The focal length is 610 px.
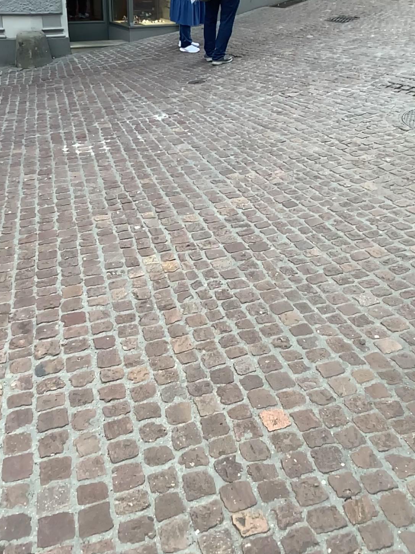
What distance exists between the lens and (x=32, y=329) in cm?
261

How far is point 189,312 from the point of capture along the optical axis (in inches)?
104

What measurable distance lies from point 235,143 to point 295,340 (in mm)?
2535

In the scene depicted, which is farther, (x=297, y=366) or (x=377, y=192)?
(x=377, y=192)

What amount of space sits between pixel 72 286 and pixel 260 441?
132cm

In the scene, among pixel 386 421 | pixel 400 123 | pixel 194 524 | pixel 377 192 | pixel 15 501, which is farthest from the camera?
pixel 400 123

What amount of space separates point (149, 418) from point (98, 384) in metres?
0.28

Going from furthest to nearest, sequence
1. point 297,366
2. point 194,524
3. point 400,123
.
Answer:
point 400,123
point 297,366
point 194,524

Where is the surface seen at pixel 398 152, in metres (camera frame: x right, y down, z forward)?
(1.37, -0.89, 4.27)

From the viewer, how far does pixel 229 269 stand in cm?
295

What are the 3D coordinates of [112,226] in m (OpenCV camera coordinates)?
(-0.54, -0.29, 3.46)

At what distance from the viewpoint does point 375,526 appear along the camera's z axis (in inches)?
65.7

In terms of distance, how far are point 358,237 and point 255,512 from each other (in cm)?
181

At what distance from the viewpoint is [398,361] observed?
2282 millimetres

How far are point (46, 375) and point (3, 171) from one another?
2.55 m

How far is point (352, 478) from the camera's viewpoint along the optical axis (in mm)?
1810

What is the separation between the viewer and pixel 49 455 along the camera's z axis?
1980 mm

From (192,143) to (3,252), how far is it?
1.91 m

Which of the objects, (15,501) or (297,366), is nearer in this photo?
(15,501)

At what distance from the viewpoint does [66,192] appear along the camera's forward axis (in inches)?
157

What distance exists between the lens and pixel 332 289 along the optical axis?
2748 millimetres

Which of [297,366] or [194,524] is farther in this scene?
[297,366]

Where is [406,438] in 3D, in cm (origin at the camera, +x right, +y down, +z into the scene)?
(63, 51, 194)
